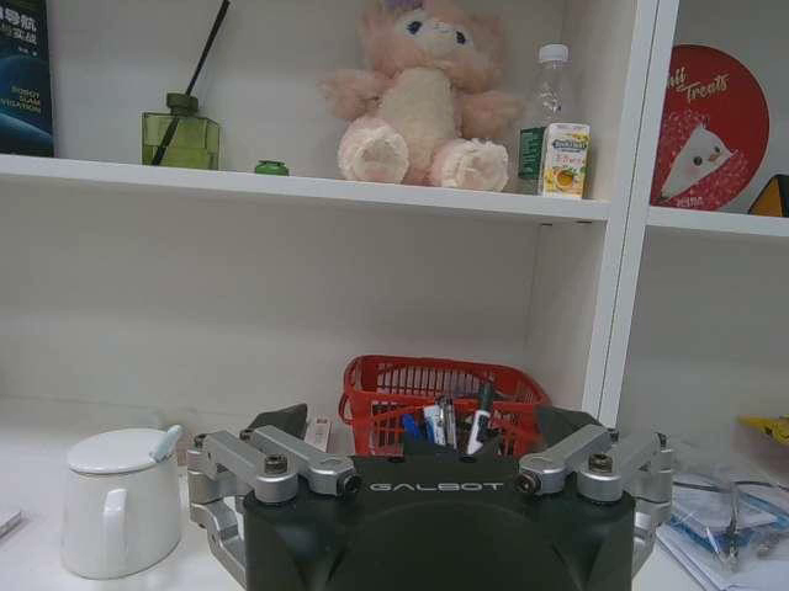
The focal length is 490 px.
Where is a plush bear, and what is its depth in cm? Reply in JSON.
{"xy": [425, 110], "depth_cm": 56.3}
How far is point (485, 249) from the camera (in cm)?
70.6
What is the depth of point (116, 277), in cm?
71.8
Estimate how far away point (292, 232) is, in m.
0.705
